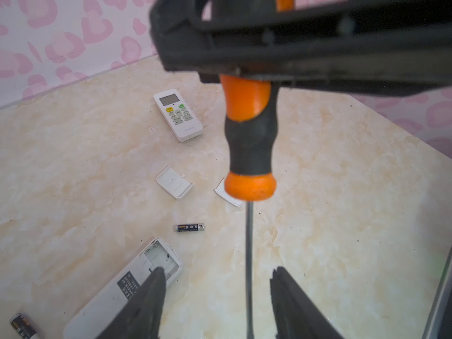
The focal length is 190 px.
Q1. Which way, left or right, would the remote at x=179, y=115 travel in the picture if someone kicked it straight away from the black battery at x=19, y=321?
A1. Right.

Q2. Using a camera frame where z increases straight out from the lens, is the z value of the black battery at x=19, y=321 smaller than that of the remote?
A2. Yes.

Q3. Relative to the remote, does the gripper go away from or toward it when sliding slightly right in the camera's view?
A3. Away from.

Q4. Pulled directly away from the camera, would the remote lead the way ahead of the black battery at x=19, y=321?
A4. Yes.

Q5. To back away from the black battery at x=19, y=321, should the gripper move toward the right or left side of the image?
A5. Right.

